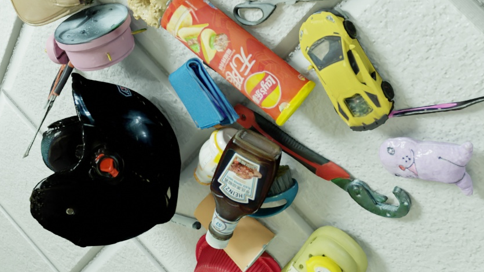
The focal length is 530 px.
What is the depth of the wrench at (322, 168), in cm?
73.5
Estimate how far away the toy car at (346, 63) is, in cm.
63.7
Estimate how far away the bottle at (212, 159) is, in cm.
80.9
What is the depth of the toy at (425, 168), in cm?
62.9
